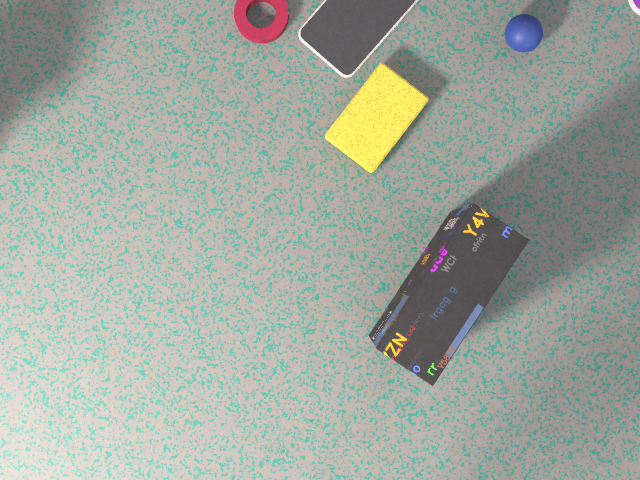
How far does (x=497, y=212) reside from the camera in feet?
4.04

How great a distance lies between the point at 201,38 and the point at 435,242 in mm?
334

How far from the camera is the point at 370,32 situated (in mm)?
1225

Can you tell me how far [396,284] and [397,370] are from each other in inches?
3.60

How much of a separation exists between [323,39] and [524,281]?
33.4 centimetres

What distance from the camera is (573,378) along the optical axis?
1.23 meters

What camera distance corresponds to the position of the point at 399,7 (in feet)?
4.02

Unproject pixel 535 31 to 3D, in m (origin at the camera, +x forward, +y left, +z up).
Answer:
(1.195, -0.223, 0.216)

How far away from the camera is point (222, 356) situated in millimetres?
1228

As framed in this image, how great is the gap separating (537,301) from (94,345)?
0.47 meters

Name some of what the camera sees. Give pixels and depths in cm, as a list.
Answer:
- ball (523, 33): 119.4 cm

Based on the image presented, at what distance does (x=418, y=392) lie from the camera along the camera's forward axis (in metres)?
1.23

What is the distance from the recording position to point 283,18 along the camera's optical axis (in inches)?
47.81

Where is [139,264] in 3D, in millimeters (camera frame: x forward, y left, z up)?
(1230, 192, -26)

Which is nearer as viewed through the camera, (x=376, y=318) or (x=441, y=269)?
(x=441, y=269)

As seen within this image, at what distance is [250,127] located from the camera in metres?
1.23

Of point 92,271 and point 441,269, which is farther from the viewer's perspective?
point 92,271
